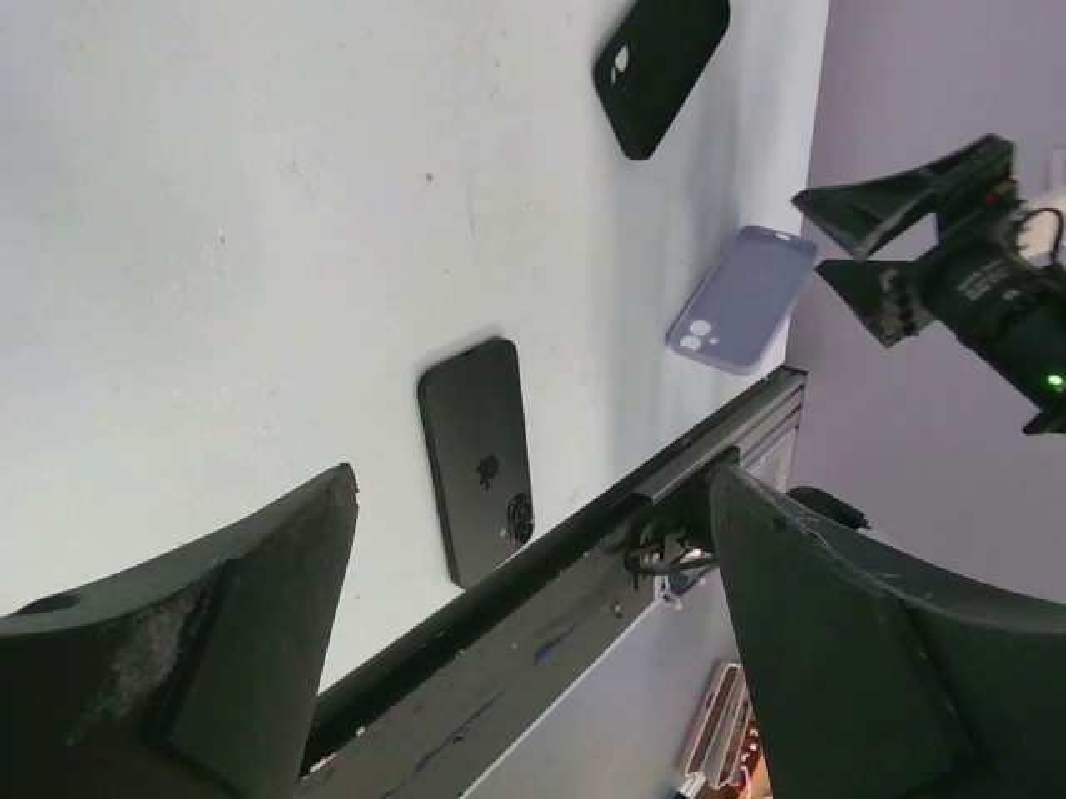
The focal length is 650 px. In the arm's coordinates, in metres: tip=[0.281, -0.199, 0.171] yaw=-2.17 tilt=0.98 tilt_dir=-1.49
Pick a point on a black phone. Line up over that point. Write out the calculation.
Black phone: pixel (472, 411)
Spot straight below the gripper: (214, 361)
Gap right in the image ≈ 0.134 m
Gap up in the image ≈ -0.058 m
Image right, in the arm's axes = (cos(yaw), sin(yaw)) = (cos(-2.17), sin(-2.17)) = (-0.564, -0.826)
Image up, in the arm's axes = (-sin(yaw), cos(yaw)) = (0.826, -0.564)
Move = gap right × image right + gap up × image up = 0.134 × (-0.564, -0.826) + (-0.058) × (0.826, -0.564) = (-0.123, -0.078) m
Target = tip + move = (0.281, -0.199) + (-0.123, -0.078) = (0.158, -0.277) m
Length of the move = √((-0.123)² + (-0.078)²) = 0.146 m
Lined up before the move (within 0.02 m)? 0.146 ≥ 0.02, so no
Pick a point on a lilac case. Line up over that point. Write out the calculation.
Lilac case: pixel (738, 308)
Spot straight below the gripper: (214, 361)
Gap right in the image ≈ 0.410 m
Gap up in the image ≈ -0.038 m (measured parallel to the ground, though from here the point appears above the landing spot)
Image right, in the arm's axes = (cos(yaw), sin(yaw)) = (cos(-2.17), sin(-2.17)) = (-0.564, -0.826)
Image up, in the arm's axes = (-sin(yaw), cos(yaw)) = (0.826, -0.564)
Move = gap right × image right + gap up × image up = 0.410 × (-0.564, -0.826) + (-0.038) × (0.826, -0.564) = (-0.263, -0.317) m
Target = tip + move = (0.281, -0.199) + (-0.263, -0.317) = (0.018, -0.516) m
Length of the move = √((-0.263)² + (-0.317)²) = 0.412 m
Lined up before the move (within 0.02 m)? 0.412 ≥ 0.02, so no
